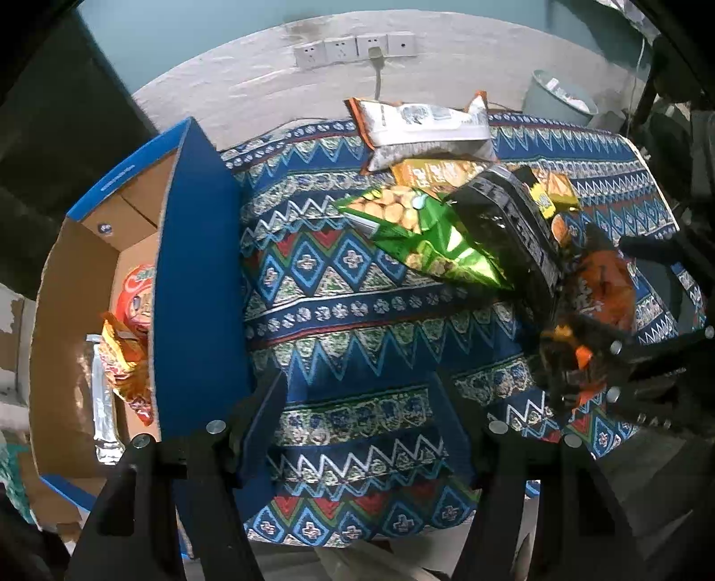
Prompt: Which is closest to the camera between the point at <466, 204> and the point at <332, 242>?
Response: the point at <466, 204>

Prompt: What is the distance between the camera and the point at <341, 482>?
Response: about 15.8 centimetres

Prompt: how about the point at <508, 299>, is it farther than 50 centimetres from the camera
Answer yes or no.
Response: no

Prompt: Estimate the distance from the camera to the point at <179, 124>.
Response: about 16.7 centimetres

Prompt: how far away is the point at <369, 130> from the camera in this shot
Response: about 21.7 centimetres

